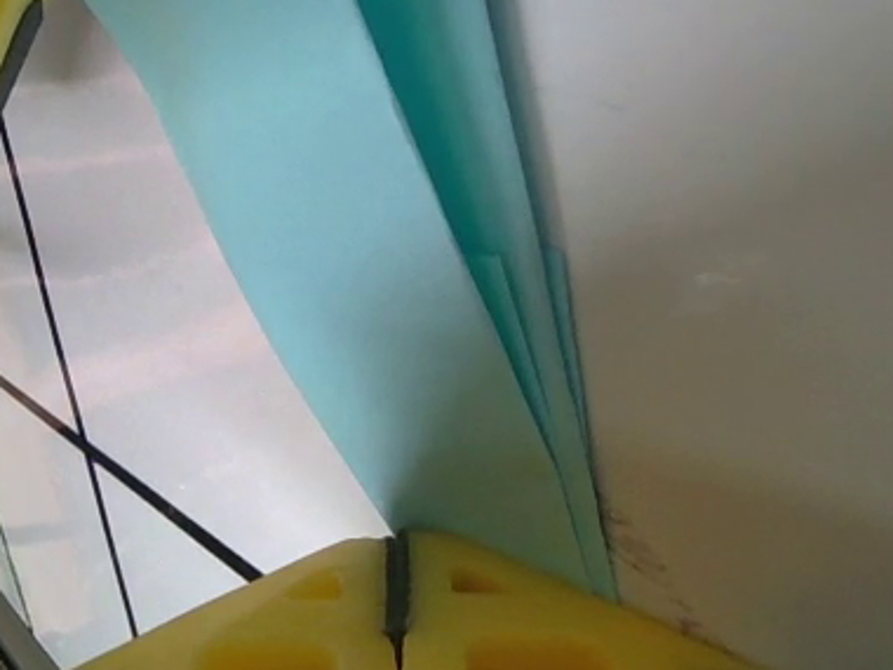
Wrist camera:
Report the distance the turquoise paper at pixel column 337, row 144 lies ahead of the fingertips along the gripper's heading. Use centimetres. Just the number.
Answer: 0.8
From the camera's perspective on the wrist, up or down to point at the turquoise paper at pixel column 337, row 144?
Answer: up
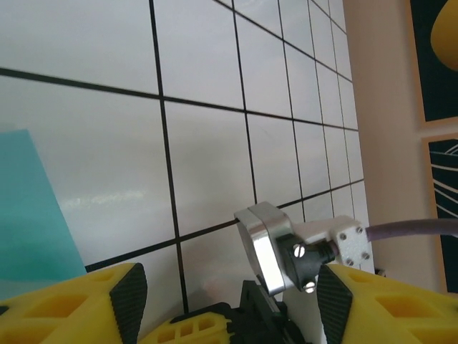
Report the distance the metal bracket at pixel column 266, row 247 lies ahead of the fingertips along the gripper's heading. Use centimetres. Just the number.
Answer: 3.7
